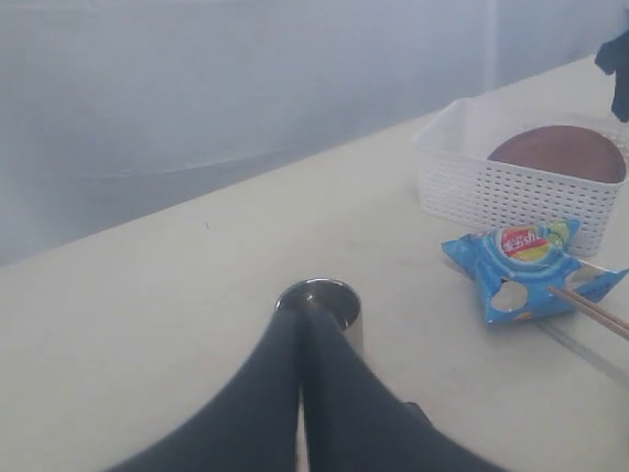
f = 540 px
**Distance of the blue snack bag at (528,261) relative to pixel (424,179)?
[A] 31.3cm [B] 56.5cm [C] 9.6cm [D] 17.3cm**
D

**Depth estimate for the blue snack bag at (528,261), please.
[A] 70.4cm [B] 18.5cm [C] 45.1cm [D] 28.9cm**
C

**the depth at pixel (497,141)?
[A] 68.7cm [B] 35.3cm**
A

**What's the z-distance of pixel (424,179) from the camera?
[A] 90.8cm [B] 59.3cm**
B

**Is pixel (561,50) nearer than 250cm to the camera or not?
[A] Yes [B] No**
A

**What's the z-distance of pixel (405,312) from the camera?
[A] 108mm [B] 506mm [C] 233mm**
B

